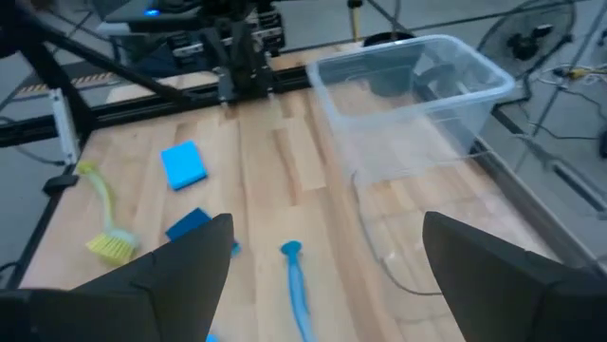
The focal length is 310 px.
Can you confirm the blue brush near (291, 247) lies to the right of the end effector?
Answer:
no
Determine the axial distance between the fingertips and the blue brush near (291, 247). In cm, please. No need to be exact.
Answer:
roughly 25 cm
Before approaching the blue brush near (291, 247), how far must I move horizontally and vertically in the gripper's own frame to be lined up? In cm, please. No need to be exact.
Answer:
left 2 cm, then down 18 cm
